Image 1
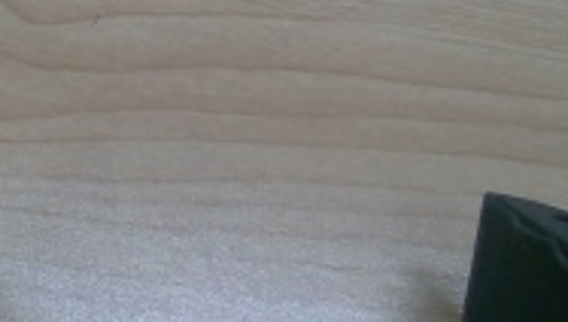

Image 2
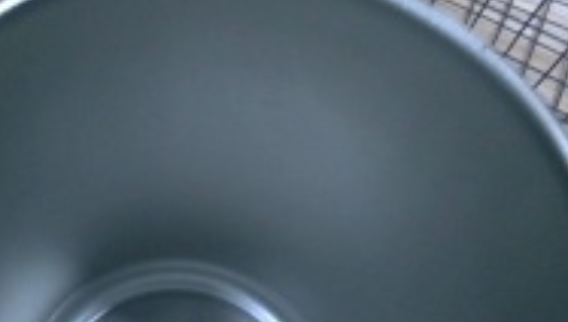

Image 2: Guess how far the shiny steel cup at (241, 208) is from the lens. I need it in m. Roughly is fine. Its depth is about 0.11 m.
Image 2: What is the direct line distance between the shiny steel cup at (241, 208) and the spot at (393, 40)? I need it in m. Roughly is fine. approx 0.04 m
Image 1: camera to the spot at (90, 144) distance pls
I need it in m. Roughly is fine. Around 0.12 m.
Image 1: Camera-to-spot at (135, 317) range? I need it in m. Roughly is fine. The depth is 0.10 m.
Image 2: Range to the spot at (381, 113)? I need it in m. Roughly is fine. It's about 0.10 m away.
